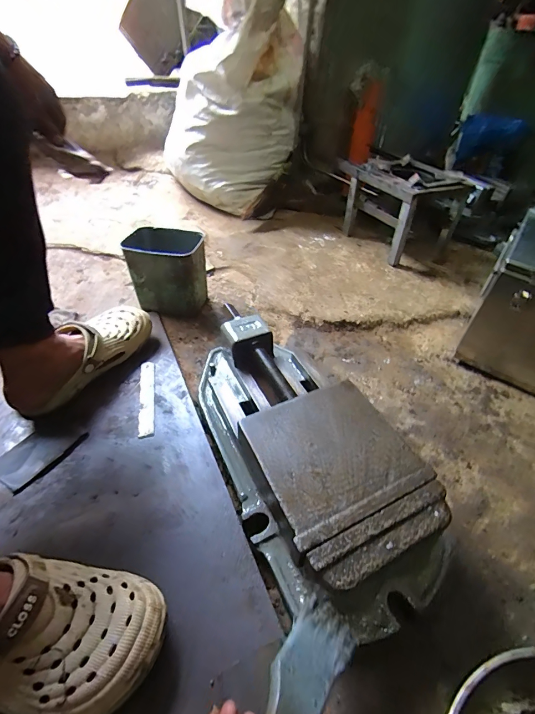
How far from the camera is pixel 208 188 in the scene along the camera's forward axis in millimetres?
1236

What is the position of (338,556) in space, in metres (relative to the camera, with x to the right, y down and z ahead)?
(0.069, 0.193, 0.341)

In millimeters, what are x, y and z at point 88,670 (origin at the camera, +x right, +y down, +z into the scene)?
(-162, 283, 331)

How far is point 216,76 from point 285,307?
723 millimetres

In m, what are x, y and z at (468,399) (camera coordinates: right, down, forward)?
(0.384, 0.081, 0.656)

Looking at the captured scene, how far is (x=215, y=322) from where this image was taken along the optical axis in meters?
0.823

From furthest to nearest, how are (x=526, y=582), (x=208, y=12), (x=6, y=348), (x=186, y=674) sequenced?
(x=208, y=12), (x=6, y=348), (x=526, y=582), (x=186, y=674)

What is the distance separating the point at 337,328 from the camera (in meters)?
0.798

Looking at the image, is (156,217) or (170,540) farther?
(156,217)

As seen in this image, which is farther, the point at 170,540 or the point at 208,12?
the point at 208,12

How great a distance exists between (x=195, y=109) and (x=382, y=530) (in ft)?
4.450

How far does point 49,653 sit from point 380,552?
0.318 metres

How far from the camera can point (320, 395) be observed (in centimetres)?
49.2

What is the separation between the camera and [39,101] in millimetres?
507

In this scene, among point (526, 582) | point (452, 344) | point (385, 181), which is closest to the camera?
point (526, 582)

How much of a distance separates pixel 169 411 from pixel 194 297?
0.293m

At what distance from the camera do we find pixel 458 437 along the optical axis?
591 millimetres

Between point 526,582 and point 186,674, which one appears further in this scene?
point 526,582

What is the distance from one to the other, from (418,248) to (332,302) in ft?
1.467

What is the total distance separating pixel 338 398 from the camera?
19.29 inches

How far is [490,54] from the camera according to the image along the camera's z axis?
4.818 ft

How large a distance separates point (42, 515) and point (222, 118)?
1137 mm

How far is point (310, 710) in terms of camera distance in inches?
10.31
